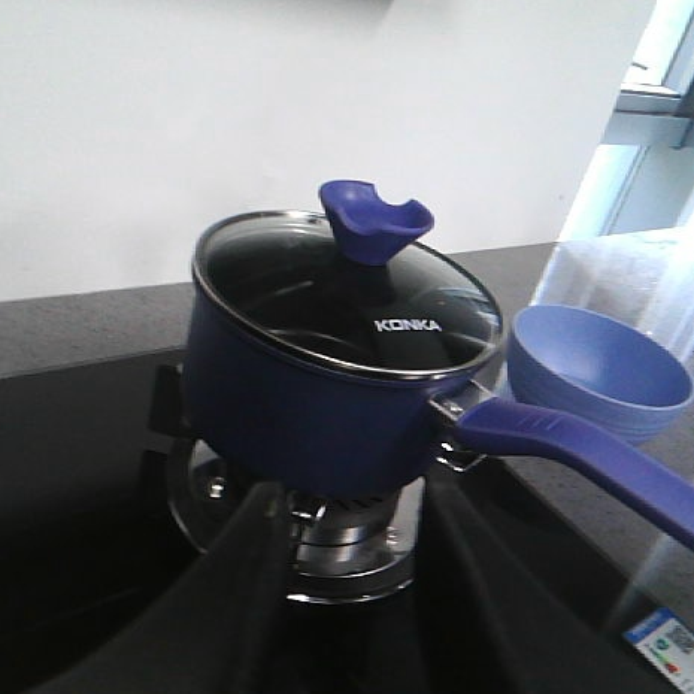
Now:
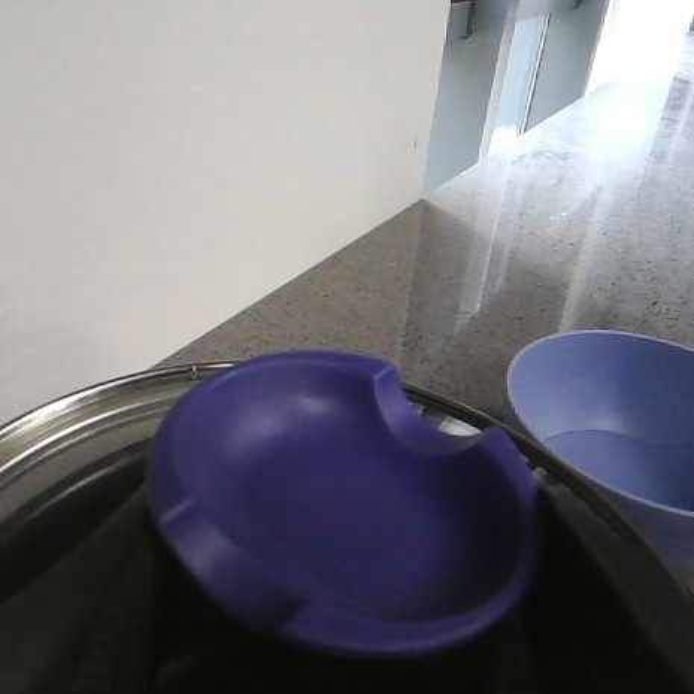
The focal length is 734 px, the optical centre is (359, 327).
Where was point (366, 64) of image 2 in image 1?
[528, 126]
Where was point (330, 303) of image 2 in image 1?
hidden
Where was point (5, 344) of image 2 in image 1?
[256, 210]
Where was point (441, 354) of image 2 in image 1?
[508, 322]
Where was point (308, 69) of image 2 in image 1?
[481, 116]
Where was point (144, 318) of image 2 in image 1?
hidden
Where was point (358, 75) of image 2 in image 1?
[520, 131]
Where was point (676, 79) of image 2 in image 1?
out of view
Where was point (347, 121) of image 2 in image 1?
[502, 160]
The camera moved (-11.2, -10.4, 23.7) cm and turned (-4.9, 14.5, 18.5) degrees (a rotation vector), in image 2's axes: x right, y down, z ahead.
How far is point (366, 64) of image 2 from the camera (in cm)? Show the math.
In image 1: (528, 126)
Lens distortion: small
With the camera's turn undone = (528, 126) rotated by (4.9, -14.5, -18.5) degrees = (261, 47)
Disparity in x = 261 − 366 = -105 px
Pixels from centre = 261 − 359 = -98 px
Depth = (focal length × move right − pixels from centre × move ahead) ÷ disparity = (734 × (-11.2) − (-98) × 23.7) ÷ (-105) = (-8220.8 − (-2322.6)) ÷ (-105) = -5898.2 ÷ (-105) = 56.2 cm
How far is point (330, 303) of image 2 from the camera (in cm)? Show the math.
In image 1: hidden, so can't triangulate
Depth ≈ 55.4 cm
